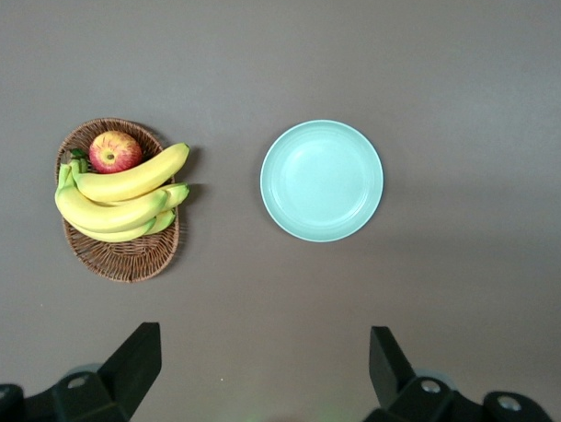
camera depth of pixel 179,244: 642 mm.
pixel 79,192 camera range: 547 mm.
pixel 179,244 → pixel 263,386 length: 317 mm.
pixel 263,386 depth (from camera): 684 mm.
pixel 184,263 depth: 648 mm.
Euclidean distance pixel 79,192 to pixel 133,262: 158 mm.
